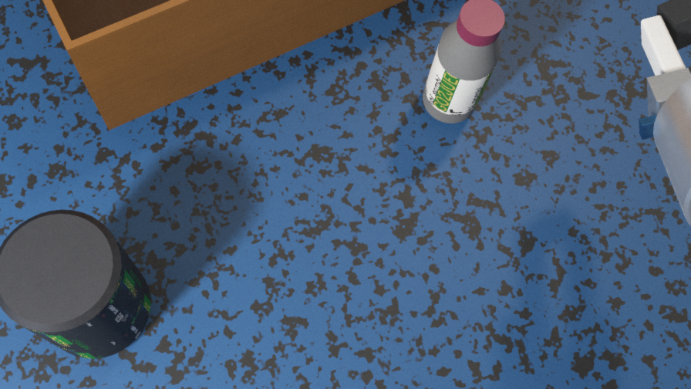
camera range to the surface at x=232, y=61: 0.61m.
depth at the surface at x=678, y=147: 0.40m.
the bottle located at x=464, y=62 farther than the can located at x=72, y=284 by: 0.09m.
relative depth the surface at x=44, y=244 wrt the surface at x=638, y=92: -0.19m.
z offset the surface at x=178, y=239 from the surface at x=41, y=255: 0.12m.
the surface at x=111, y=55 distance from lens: 0.52m.
